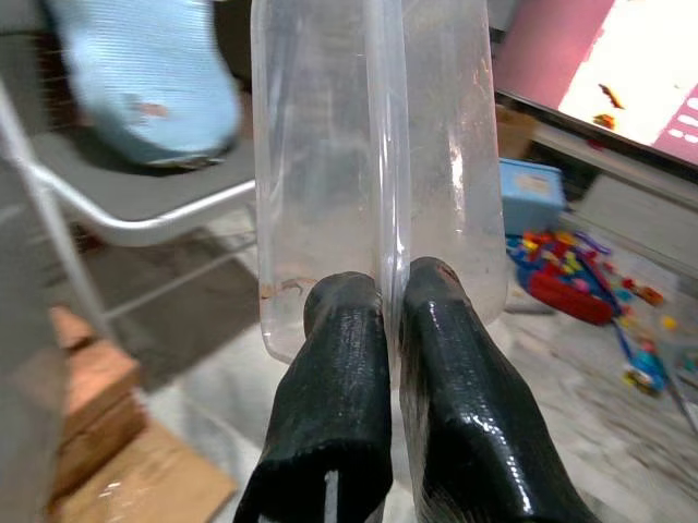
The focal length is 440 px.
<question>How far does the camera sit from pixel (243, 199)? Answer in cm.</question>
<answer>80 cm from the camera.</answer>
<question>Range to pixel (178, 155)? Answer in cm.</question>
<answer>The camera is 75 cm from pixel (178, 155).</answer>
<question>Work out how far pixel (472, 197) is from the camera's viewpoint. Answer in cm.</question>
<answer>Pixel (472, 197) sits about 13 cm away.</answer>
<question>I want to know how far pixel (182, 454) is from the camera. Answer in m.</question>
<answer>The depth is 0.80 m.</answer>
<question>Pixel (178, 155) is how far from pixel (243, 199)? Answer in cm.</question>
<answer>Best guess: 13 cm.</answer>
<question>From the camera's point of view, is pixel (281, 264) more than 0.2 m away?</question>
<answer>No.</answer>
